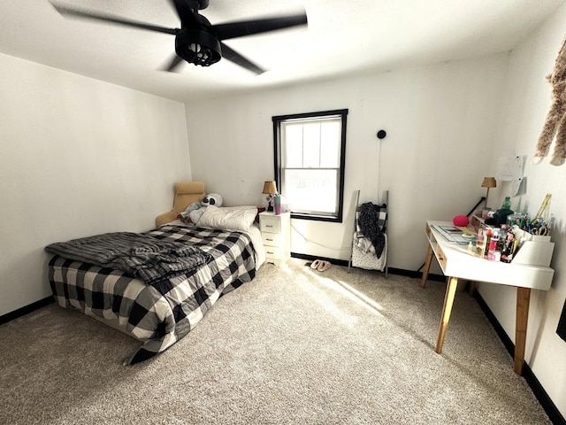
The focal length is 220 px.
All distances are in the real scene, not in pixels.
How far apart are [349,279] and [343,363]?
1220 mm

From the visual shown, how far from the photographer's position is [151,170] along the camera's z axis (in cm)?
320

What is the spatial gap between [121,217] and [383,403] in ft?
10.8

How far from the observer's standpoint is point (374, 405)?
4.19 ft

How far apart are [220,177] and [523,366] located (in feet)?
12.1

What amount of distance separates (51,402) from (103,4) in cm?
239

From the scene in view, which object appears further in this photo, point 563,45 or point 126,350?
point 126,350

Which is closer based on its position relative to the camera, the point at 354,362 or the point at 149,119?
the point at 354,362

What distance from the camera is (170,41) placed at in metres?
1.76

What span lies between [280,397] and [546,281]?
168 cm

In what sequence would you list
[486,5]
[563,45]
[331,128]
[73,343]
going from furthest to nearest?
[331,128] → [73,343] → [486,5] → [563,45]

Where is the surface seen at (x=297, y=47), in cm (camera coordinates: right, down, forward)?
(12, -139, 188)

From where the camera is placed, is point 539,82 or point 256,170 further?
point 256,170

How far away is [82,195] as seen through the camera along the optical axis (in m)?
2.50

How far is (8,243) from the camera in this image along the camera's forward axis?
2023 millimetres

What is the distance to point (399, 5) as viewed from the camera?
4.62 ft

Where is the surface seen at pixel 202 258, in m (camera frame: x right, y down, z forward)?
(-0.76, 0.43, 2.10)

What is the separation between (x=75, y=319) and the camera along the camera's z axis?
2072 millimetres

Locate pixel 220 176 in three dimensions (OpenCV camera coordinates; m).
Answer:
(-1.00, -0.58, 3.59)

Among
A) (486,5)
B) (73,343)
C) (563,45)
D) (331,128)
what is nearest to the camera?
(563,45)

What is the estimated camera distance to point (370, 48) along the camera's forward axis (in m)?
1.93

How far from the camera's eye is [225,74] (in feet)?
7.96

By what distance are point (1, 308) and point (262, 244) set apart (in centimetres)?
251
